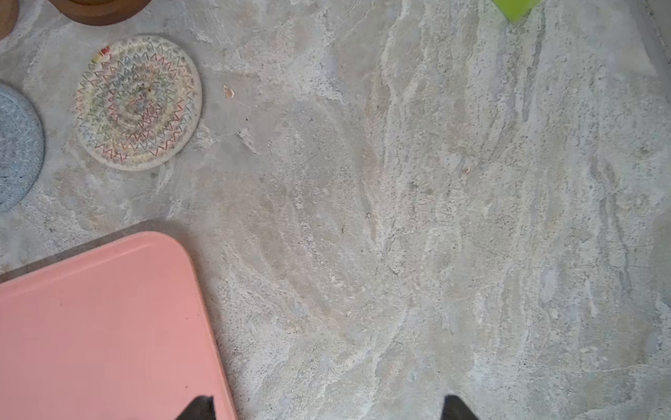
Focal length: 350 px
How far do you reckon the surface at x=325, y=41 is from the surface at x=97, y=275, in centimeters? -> roughly 25 centimetres
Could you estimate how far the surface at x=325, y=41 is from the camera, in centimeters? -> roughly 30 centimetres
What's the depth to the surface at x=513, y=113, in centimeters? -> roughly 29 centimetres
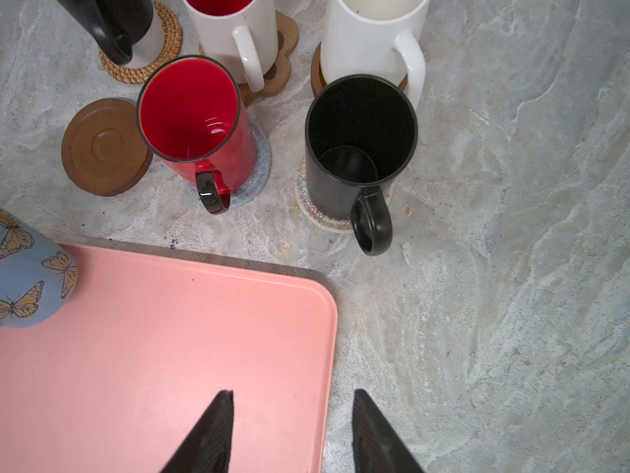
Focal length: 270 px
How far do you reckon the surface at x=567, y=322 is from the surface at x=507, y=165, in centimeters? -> roughly 16 centimetres
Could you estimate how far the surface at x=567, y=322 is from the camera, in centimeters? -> roughly 28 centimetres
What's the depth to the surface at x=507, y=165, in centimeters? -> roughly 31 centimetres
